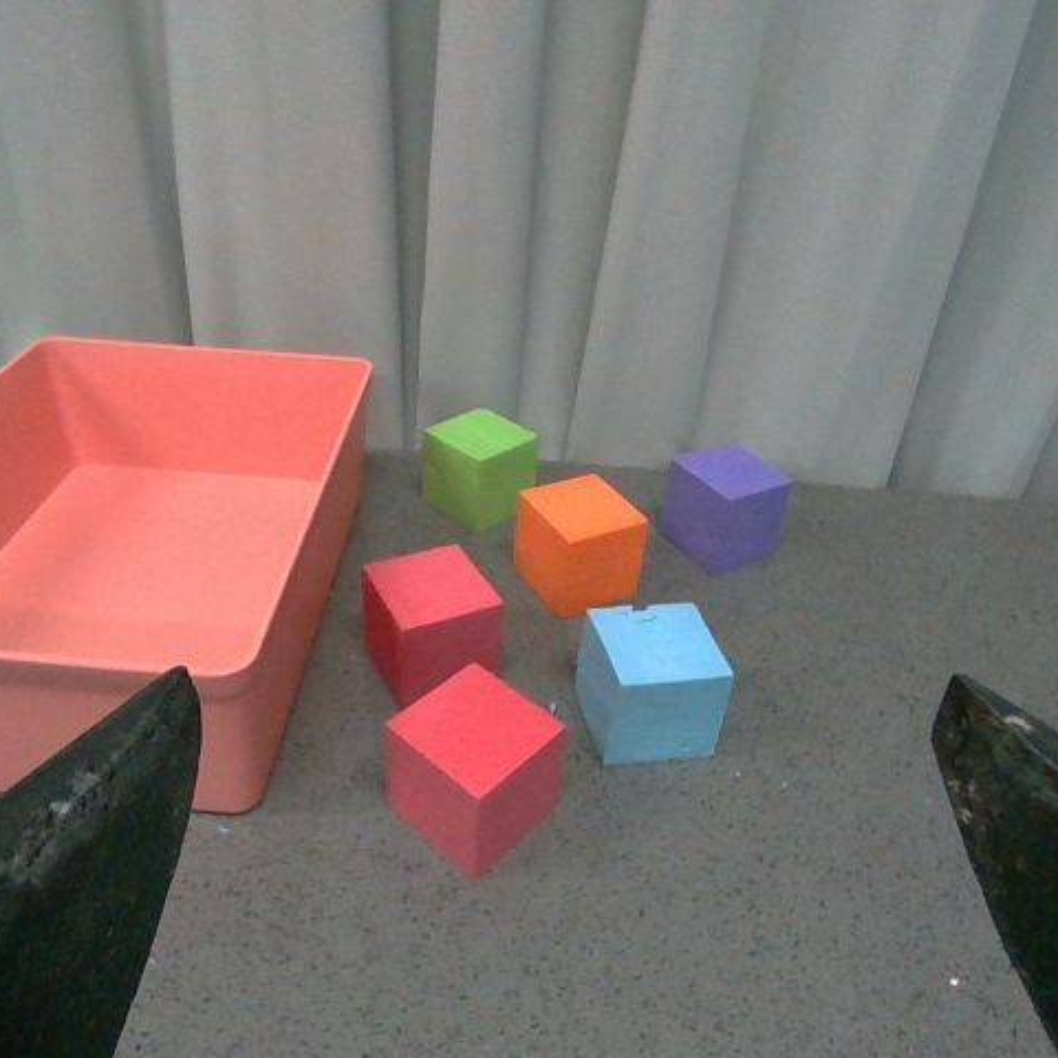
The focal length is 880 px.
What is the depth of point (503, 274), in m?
0.635
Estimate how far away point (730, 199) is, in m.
0.599
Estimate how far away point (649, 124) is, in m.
0.563
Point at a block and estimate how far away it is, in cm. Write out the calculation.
Location: (472, 750)
Opposite edges: (416, 703), (536, 823)
Size in the image = sqrt((536 - 416)^2 + (823 - 703)^2) = 170 px
Real size: about 8.0 cm
Distance = focal length * real size / size in the image = 880 * 8.0 / 170 = 41.4 cm
